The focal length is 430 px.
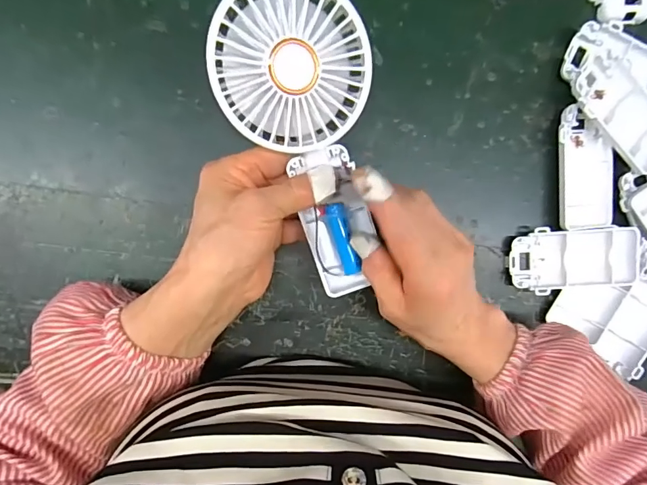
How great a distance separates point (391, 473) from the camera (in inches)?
7.96

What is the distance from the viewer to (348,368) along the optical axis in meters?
0.342

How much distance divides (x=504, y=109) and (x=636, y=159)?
0.349ft

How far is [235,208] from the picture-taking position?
0.245m

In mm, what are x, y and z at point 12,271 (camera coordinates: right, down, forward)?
(-226, 24, 334)

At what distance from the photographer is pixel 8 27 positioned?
0.328 metres

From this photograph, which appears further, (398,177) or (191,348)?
(398,177)

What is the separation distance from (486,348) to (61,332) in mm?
261

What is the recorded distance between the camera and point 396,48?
33.7 cm

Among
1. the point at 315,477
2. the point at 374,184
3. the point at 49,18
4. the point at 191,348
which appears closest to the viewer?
the point at 315,477

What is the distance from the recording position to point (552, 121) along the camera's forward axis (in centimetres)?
34.4

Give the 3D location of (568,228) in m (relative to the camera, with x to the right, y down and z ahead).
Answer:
(0.194, -0.010, 0.333)

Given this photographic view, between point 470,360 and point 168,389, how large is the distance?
19.8cm

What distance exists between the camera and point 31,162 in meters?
0.329

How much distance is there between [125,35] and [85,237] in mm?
144

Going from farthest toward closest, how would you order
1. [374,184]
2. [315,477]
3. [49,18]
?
[49,18] > [374,184] > [315,477]

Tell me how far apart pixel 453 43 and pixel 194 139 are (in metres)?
0.205

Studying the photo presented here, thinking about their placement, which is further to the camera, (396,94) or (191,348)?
(396,94)

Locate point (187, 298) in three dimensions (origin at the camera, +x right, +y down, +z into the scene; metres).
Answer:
(-0.075, 0.033, 0.246)

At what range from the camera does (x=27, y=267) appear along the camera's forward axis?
33.5cm

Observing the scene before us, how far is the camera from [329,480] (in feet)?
0.649

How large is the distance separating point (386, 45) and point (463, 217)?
5.50 inches

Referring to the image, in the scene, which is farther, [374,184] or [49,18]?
[49,18]
